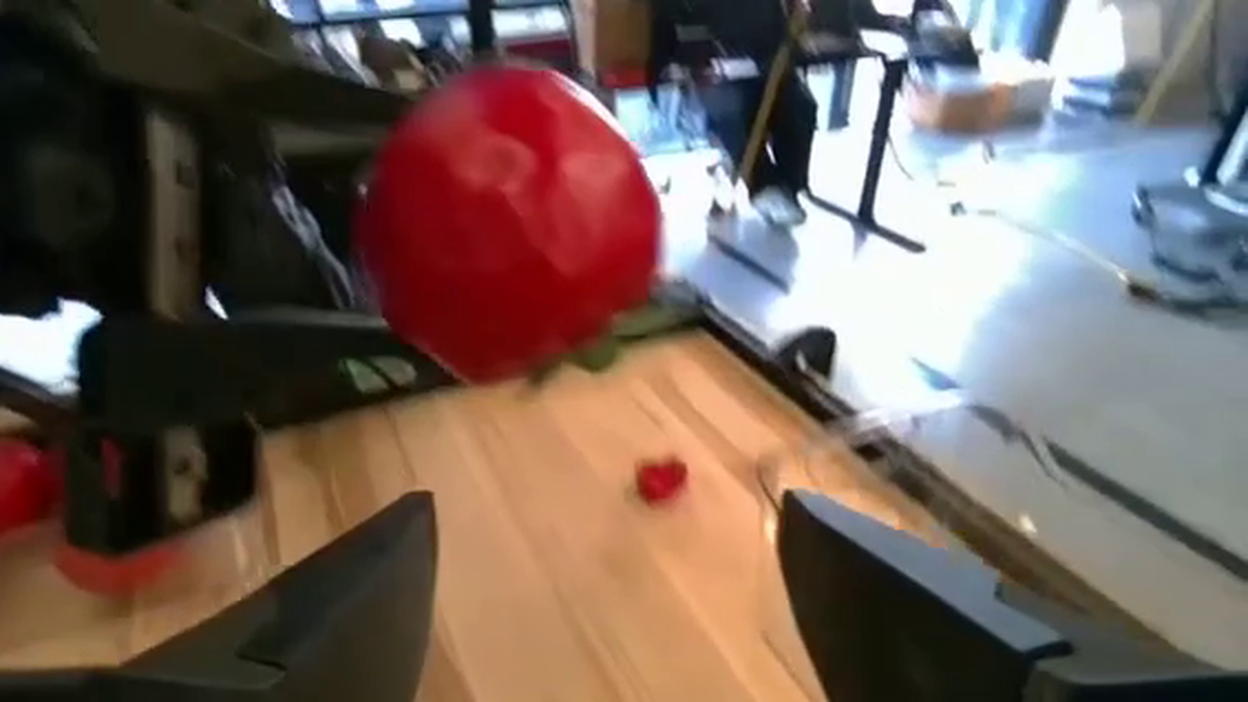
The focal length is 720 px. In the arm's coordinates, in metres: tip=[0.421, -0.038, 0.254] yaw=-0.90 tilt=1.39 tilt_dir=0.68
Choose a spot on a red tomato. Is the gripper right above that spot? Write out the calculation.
Red tomato: pixel (509, 210)
Spot straight below the gripper: below the picture
Gap right in the picture: about -0.017 m
Gap up in the picture: about 0.048 m
Picture right, in the arm's axes = (cos(yaw), sin(yaw)) = (cos(-0.90), sin(-0.90)) = (0.622, -0.783)
Picture up, in the arm's axes = (-sin(yaw), cos(yaw)) = (0.783, 0.622)
Move = gap right * picture right + gap up * picture up = -0.017 * (0.622, -0.783) + 0.048 * (0.783, 0.622) = (0.027, 0.043) m
New position = tip + move = (0.421, -0.038) + (0.027, 0.043) = (0.448, 0.005) m
Distance to move = sqrt(0.027^2 + 0.043^2) = 0.051 m
Lined up (within 0.02 m)? 0.051 >= 0.02, so no
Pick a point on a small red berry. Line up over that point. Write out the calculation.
Small red berry: pixel (661, 475)
Spot straight below the gripper: below the picture
Gap right in the picture: about 0.050 m
Gap up in the picture: about 0.313 m
Picture right, in the arm's axes = (cos(yaw), sin(yaw)) = (cos(-0.90), sin(-0.90)) = (0.622, -0.783)
Picture up, in the arm's axes = (-sin(yaw), cos(yaw)) = (0.783, 0.622)
Move = gap right * picture right + gap up * picture up = 0.050 * (0.622, -0.783) + 0.313 * (0.783, 0.622) = (0.276, 0.156) m
New position = tip + move = (0.421, -0.038) + (0.276, 0.156) = (0.697, 0.118) m
Distance to move = sqrt(0.276^2 + 0.156^2) = 0.317 m
Lined up already (within 0.02 m)? 0.317 >= 0.02, so no
